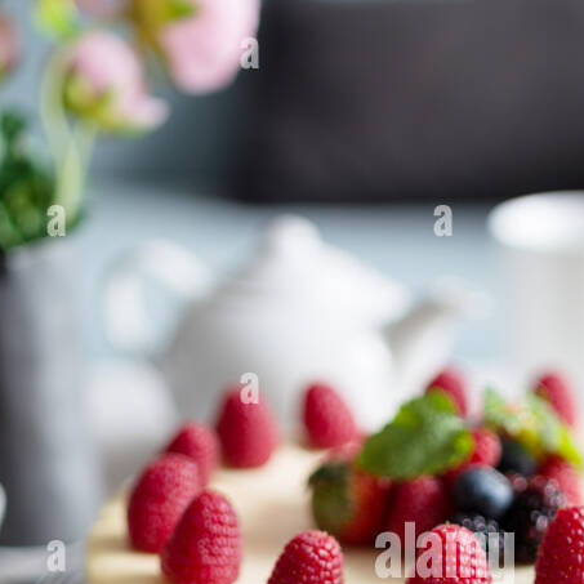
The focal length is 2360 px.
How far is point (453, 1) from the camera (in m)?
1.724
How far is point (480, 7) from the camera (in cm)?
172.4
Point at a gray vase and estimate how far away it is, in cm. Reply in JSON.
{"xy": [25, 384], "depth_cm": 100.8}
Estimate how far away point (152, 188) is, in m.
1.842
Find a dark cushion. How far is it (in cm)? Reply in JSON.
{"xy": [511, 98], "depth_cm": 173.4}
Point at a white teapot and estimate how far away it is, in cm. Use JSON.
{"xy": [286, 322], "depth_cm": 103.0}
